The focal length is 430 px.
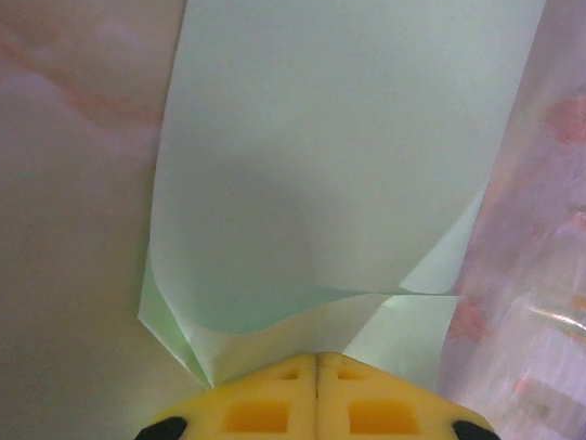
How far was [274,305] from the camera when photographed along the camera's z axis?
0.08m

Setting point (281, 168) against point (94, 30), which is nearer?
point (94, 30)

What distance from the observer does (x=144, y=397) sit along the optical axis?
0.224ft

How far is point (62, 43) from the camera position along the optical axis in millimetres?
47

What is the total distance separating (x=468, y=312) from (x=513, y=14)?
0.10m

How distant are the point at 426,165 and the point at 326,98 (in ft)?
0.13

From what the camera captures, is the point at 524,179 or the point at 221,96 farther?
the point at 524,179

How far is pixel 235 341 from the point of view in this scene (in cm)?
7.8

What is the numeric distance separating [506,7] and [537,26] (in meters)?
0.02

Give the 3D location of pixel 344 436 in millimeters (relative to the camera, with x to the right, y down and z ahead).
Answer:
(7, 31, 60)

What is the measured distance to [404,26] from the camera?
8.3cm

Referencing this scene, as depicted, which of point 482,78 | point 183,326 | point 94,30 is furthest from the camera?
point 482,78

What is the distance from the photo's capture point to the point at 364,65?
0.258 feet

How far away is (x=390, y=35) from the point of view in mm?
81

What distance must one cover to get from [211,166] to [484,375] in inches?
6.61

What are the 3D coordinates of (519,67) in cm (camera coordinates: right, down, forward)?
(6.6, -4.4, 11.9)

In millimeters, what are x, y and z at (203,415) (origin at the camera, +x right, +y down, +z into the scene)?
(-14, 30, 66)

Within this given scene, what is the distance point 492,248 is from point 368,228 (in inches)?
2.88

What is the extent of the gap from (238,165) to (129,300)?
26 millimetres

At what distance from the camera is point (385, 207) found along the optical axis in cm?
9.6

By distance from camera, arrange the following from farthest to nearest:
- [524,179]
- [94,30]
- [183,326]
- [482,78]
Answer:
[524,179]
[482,78]
[183,326]
[94,30]

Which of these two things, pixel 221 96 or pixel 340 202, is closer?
pixel 221 96

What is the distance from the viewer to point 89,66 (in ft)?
0.16
